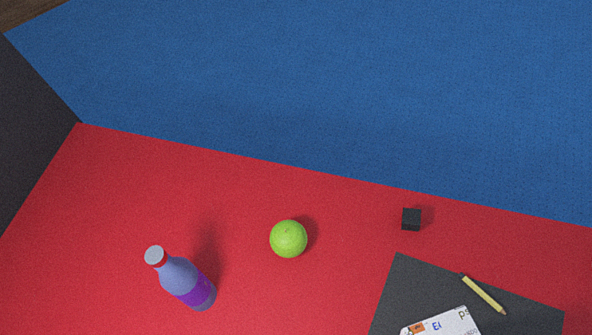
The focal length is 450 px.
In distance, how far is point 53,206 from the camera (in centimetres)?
102.0

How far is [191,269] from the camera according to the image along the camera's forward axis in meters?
0.745

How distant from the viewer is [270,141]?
1.821 meters

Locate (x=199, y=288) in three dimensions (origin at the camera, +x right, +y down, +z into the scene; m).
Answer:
(-0.168, 0.209, 0.777)

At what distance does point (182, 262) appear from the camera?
0.733 meters

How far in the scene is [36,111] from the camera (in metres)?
1.018

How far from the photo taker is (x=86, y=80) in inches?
84.71

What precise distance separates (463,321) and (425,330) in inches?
2.07

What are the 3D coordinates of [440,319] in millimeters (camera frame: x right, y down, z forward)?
(199, 209, 629)

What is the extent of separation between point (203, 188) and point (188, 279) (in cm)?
29.0

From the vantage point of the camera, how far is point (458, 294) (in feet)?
2.641

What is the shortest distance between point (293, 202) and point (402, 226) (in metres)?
0.227

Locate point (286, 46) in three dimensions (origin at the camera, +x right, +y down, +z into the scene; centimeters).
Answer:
(-4.8, -56.4, 208.4)

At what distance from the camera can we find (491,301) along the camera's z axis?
78.3 cm

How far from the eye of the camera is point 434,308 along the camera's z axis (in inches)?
31.45
